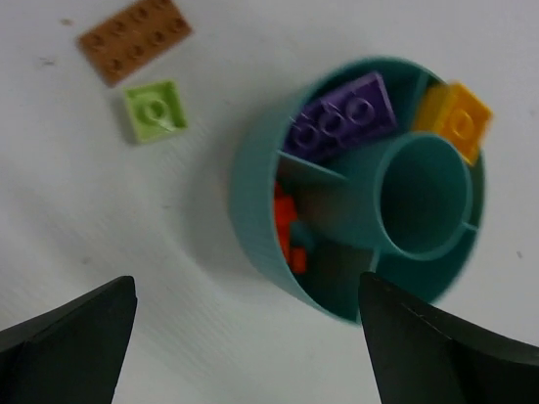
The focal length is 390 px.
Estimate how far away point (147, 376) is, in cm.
26.5
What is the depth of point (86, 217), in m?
0.242
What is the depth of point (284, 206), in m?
0.243
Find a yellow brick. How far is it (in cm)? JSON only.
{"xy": [450, 112], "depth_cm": 20.3}
